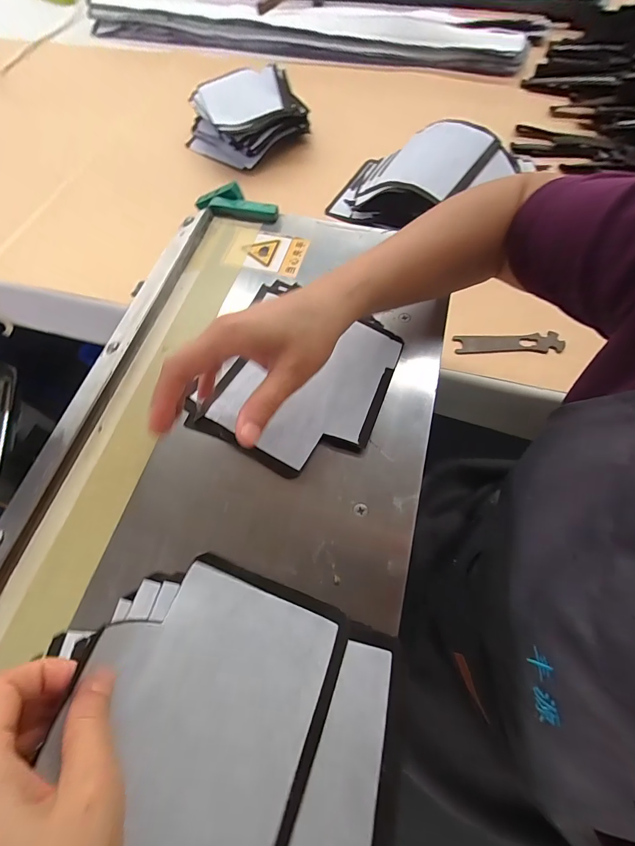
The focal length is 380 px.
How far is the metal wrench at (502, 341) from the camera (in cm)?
49.2
